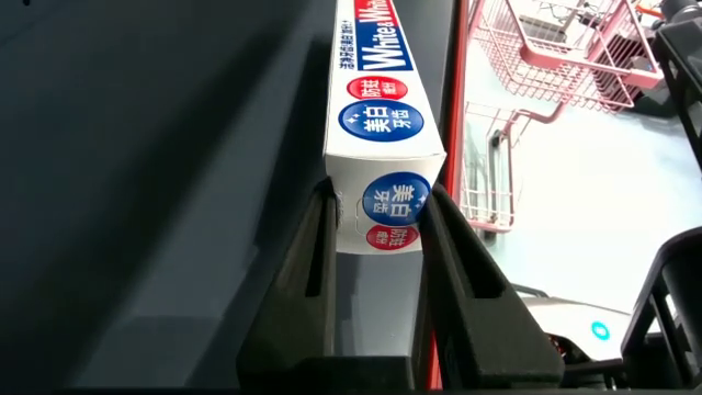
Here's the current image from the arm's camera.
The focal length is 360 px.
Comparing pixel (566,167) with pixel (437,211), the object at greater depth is pixel (566,167).
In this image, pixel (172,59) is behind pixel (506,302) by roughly 7 inches.
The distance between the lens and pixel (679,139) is 75 inches.
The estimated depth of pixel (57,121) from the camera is 8 inches.
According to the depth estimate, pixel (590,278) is 50 inches from the camera.
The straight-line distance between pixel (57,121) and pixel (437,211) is 9 inches.
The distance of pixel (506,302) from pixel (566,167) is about 70 inches.
